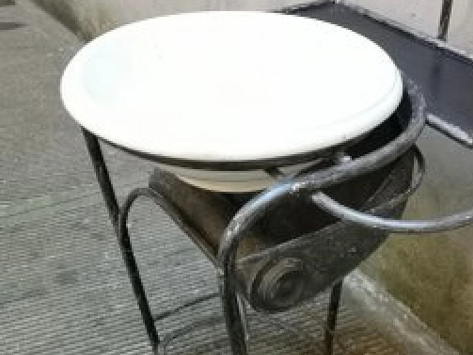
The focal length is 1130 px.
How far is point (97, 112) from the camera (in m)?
1.438
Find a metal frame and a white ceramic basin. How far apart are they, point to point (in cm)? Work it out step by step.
Metal frame: at (236, 301), depth ≈ 152.7 cm
White ceramic basin: at (232, 92), depth ≈ 157.5 cm
Offset across the image ≈ 28.8 cm
Depth offset = 157.5 - 152.7 = 4.8 cm
Straight-line distance = sqrt(offset across the image^2 + depth offset^2) = sqrt(28.8^2 + 4.8^2) = 29.2 cm
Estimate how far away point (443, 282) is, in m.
2.129
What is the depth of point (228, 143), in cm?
139.3
